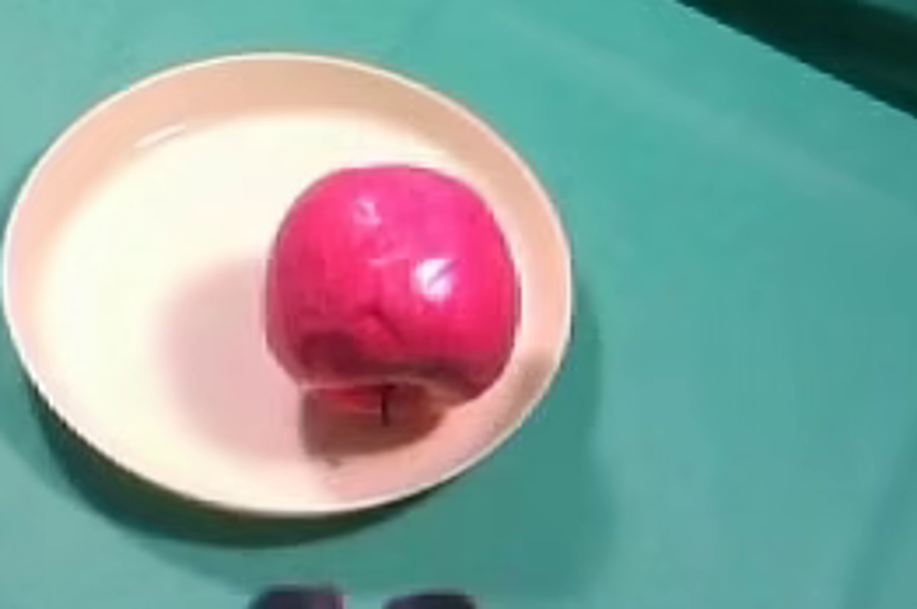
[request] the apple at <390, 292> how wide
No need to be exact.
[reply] approx. 3 inches
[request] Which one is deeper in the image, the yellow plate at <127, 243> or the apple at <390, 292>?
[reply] the yellow plate
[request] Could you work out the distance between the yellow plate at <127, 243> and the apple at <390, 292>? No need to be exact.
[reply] approx. 5 inches
